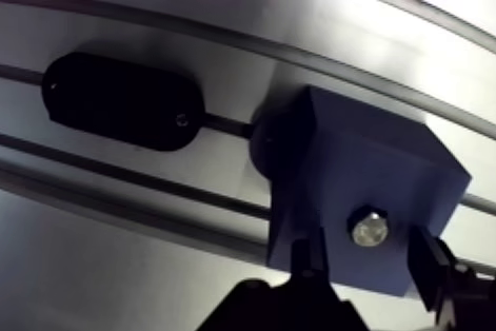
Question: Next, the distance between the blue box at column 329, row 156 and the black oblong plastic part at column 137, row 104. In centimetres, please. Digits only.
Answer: 11.6

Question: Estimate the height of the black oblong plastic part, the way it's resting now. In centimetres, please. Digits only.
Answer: 1.6

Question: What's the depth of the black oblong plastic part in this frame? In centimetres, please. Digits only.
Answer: 20.8

